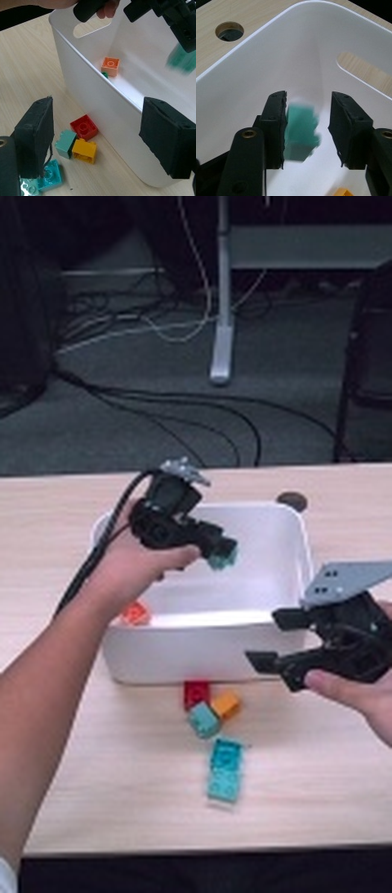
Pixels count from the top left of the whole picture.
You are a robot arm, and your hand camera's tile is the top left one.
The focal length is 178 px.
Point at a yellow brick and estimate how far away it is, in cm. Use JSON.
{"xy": [85, 149], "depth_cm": 24.5}
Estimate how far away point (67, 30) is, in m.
0.28
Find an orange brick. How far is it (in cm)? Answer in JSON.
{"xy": [110, 65], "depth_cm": 34.5}
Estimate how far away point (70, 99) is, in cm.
33.7
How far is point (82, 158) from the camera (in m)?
0.26
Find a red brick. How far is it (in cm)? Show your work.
Position in the image: (84, 127)
Opposite edges: (78, 118), (91, 137)
Size in the image = √((91 - 78)² + (137 - 118)²) = 23 px
Real size ≈ 3.6 cm
Distance = focal length · real size / size in the image = 178 · 3.6 / 23 = 27.9 cm
